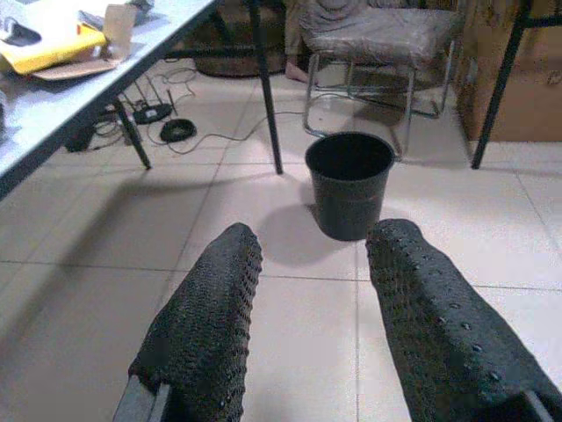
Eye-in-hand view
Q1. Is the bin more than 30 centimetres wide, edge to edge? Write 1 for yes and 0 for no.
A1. 0

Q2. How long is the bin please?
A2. 31.0 centimetres

